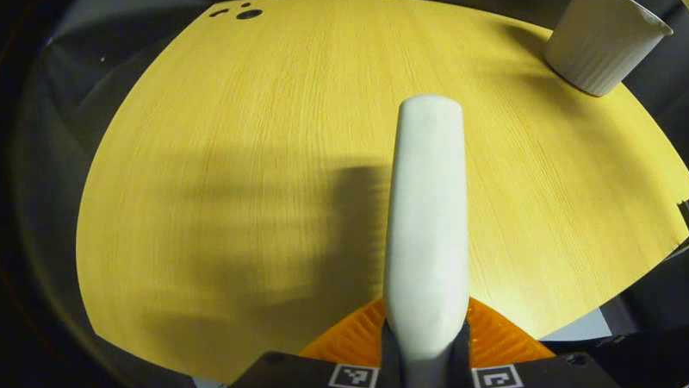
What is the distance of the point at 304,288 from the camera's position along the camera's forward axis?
20.3 cm

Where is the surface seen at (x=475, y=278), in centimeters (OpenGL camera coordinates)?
(10.7, -8.5, -20.6)

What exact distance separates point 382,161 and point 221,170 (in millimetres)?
160

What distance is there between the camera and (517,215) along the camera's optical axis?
233mm

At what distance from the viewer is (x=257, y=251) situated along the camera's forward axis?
217 millimetres

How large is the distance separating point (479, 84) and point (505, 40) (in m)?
0.245

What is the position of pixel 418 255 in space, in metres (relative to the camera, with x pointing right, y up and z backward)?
(0.028, -0.028, -0.104)

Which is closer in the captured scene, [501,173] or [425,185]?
[425,185]

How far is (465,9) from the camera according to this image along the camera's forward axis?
49.0 cm

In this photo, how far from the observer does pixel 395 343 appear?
9.4 centimetres

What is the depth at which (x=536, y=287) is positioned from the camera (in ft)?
0.642

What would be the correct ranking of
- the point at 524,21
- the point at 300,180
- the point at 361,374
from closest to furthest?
1. the point at 361,374
2. the point at 300,180
3. the point at 524,21

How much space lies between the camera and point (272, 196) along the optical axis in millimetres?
242

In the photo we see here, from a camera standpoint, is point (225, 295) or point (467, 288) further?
point (225, 295)

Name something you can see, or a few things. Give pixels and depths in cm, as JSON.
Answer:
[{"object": "garbage bin", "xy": [604, 38], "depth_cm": 23.0}, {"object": "wooden desktop", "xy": [259, 203], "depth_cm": 23.9}, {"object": "broom", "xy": [427, 219], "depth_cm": 10.9}]

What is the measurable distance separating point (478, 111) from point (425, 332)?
310 millimetres

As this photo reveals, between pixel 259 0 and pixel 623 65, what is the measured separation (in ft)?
2.556

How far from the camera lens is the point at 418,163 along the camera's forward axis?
121 mm
